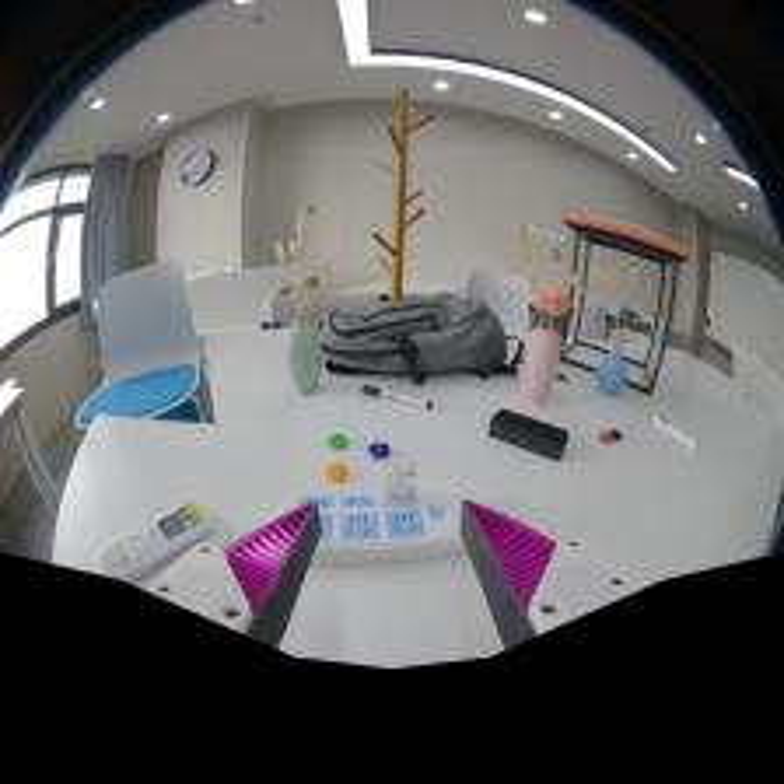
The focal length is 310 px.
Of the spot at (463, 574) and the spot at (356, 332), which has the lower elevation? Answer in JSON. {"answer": "spot at (463, 574)"}
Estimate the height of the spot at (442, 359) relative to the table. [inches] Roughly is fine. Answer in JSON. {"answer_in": 2}
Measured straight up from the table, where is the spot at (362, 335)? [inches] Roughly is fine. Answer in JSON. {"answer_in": 4}
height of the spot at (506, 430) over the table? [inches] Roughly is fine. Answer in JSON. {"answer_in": 1}
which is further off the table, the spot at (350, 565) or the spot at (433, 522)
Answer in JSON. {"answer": "spot at (433, 522)"}
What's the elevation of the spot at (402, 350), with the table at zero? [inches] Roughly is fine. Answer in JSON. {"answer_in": 3}
